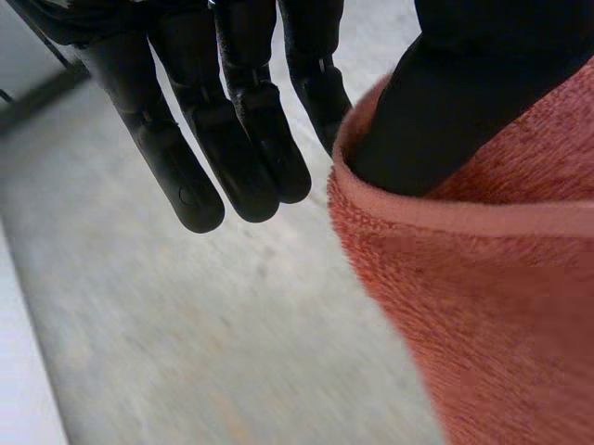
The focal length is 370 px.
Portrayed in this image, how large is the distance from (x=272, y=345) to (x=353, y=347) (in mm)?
124

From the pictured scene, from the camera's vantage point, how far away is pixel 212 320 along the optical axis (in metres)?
0.612

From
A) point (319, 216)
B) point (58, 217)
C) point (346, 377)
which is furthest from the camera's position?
point (58, 217)

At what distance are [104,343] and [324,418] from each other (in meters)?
0.415

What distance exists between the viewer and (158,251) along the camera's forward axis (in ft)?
2.382

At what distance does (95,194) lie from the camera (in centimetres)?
88.4

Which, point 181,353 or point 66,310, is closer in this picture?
point 181,353

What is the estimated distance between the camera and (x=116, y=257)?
75.0 centimetres

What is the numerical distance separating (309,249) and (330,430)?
0.913ft

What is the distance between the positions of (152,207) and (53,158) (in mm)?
457

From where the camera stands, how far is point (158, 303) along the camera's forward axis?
2.161ft

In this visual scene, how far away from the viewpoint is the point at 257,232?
68.6 centimetres

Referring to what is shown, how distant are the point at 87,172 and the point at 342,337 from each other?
2.594ft

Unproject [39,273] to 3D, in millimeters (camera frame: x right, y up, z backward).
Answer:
(-565, -104, -789)

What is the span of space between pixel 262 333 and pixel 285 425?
0.451 ft

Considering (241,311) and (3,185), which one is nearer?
(241,311)

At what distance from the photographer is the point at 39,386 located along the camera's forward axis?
2.073 ft

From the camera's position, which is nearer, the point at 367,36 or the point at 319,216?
the point at 319,216

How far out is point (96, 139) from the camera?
1017 mm

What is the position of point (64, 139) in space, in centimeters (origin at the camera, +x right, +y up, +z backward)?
(-68.6, 25.3, -106.0)

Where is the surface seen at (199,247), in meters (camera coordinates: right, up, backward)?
(-0.191, -0.042, -0.704)

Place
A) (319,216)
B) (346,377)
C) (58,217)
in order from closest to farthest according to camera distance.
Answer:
(346,377) < (319,216) < (58,217)

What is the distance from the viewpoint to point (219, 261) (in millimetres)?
673
